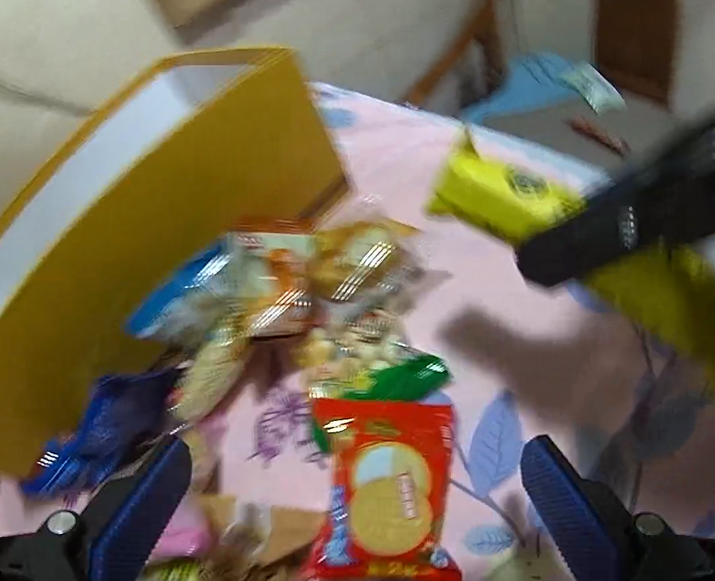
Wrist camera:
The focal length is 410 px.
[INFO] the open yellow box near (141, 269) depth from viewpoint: 20.4 cm
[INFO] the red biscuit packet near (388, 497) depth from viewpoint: 14.4 cm
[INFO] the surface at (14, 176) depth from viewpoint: 35.2 cm
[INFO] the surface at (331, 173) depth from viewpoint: 27.2 cm
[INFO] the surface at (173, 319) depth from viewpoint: 19.8 cm
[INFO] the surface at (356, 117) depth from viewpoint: 35.1 cm
